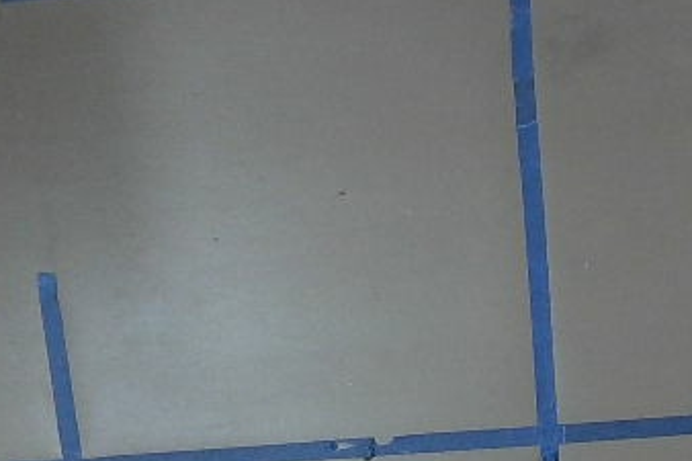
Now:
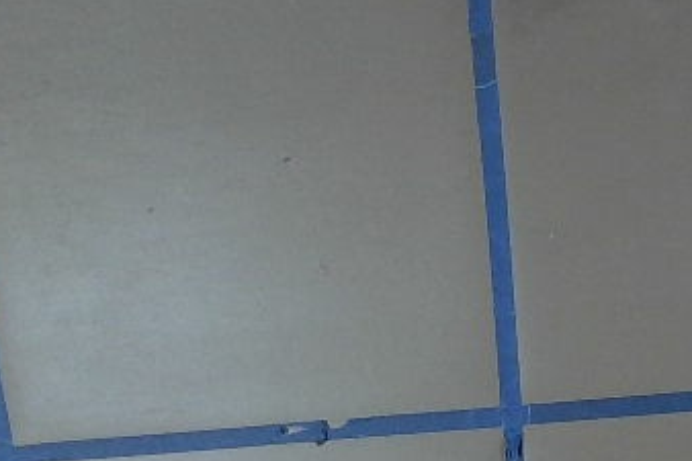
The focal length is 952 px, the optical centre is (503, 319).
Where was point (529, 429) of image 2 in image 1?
[564, 448]
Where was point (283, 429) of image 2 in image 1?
[333, 445]
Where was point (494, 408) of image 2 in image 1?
[531, 427]
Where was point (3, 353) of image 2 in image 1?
[76, 371]
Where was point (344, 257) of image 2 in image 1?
[393, 283]
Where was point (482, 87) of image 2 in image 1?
[523, 127]
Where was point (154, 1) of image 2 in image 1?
[224, 48]
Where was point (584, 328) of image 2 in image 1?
[617, 352]
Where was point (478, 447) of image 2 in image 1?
out of view
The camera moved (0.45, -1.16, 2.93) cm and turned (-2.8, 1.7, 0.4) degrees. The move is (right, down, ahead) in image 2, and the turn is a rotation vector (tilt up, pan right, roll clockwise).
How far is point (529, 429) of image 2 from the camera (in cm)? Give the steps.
In image 1: (564, 448)
Lens distortion: small
Corrected for the turn = (564, 448) rotated by (2.8, -1.7, -0.4) degrees = (536, 400)
Parallax in y = 400 − 429 = -29 px
Pixels from centre = 400 − 319 = 81 px
Depth = (focal length × move down − pixels from centre × move ahead) ÷ parallax = (952 × (-1.16) − 81 × 2.93) ÷ (-29) = (-1104.32 − 237.33) ÷ (-29) = -1341.65 ÷ (-29) = 46.3 cm
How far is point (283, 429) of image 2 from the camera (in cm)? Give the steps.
In image 1: (333, 445)
Lens distortion: small
Corrected for the turn = (333, 445) rotated by (2.8, -1.7, -0.4) degrees = (305, 400)
Parallax in y = 400 − 429 = -29 px
Pixels from centre = 400 − 319 = 81 px
Depth = (focal length × move down − pixels from centre × move ahead) ÷ parallax = (952 × (-1.16) − 81 × 2.93) ÷ (-29) = (-1104.32 − 237.33) ÷ (-29) = -1341.65 ÷ (-29) = 46.3 cm
